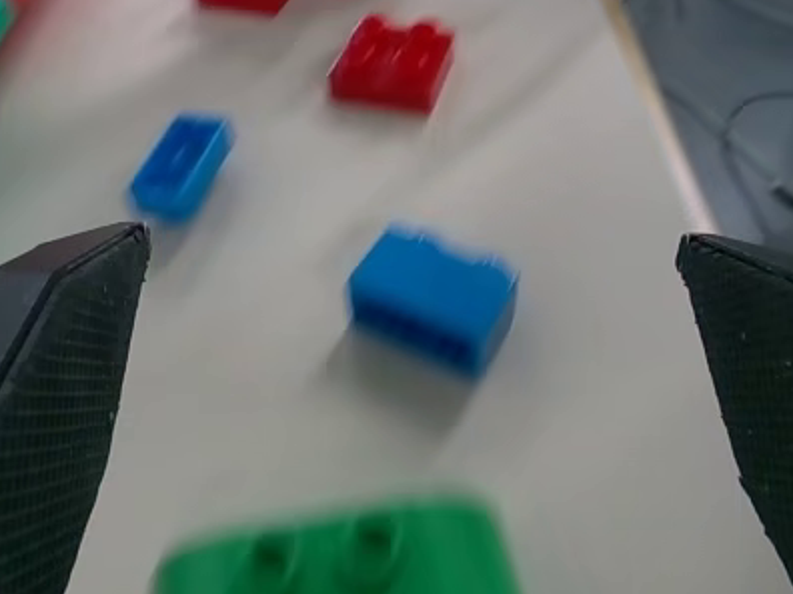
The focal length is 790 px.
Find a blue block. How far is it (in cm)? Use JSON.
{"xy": [431, 297], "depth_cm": 16.6}
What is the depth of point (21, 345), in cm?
6.8
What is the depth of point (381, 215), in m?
0.198
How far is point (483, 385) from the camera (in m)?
0.160
